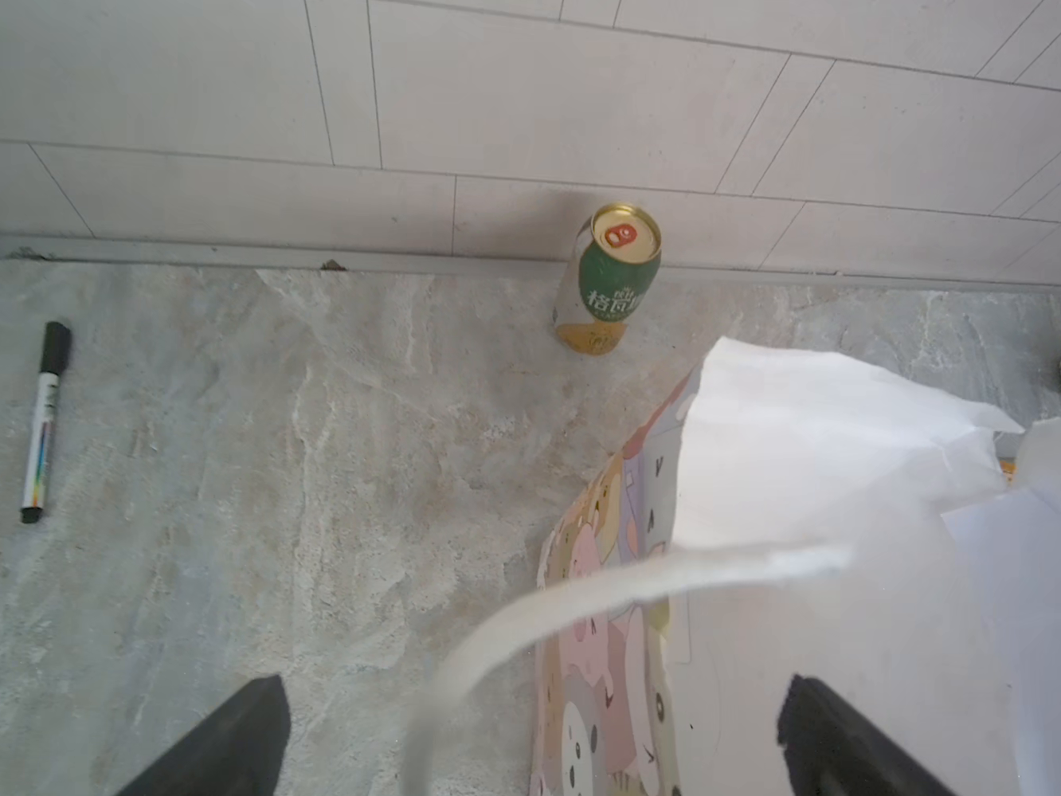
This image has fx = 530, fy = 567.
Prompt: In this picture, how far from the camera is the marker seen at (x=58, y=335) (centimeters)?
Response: ~39.3 cm

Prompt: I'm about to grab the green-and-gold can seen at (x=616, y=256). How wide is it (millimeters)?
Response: ~60 mm

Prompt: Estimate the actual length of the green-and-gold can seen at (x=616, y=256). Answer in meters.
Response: ~0.119 m

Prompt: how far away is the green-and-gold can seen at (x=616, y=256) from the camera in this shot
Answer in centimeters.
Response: ~37.7 cm

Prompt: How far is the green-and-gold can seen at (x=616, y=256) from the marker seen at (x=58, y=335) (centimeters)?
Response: ~41.1 cm

